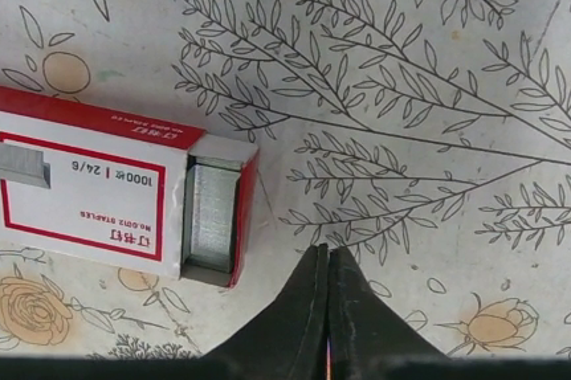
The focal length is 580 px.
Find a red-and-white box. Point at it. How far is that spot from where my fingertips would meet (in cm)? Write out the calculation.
Where the fingertips would meet: at (329, 259), depth ≈ 14.9 cm
Red-and-white box: at (106, 186), depth ≈ 13.9 cm
Forward = object depth − fingertip depth = 13.9 − 14.9 = -1.0 cm
Right of the fingertips ≈ -5.4 cm
Down from the fingertips ≈ -1.9 cm
Total distance = √(forward² + right² + down²) = √((-1.0)² + (-5.4)² + (-1.9)²) = 5.8 cm
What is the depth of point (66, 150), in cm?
13.7
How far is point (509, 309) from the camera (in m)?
0.16
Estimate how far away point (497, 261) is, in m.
0.15
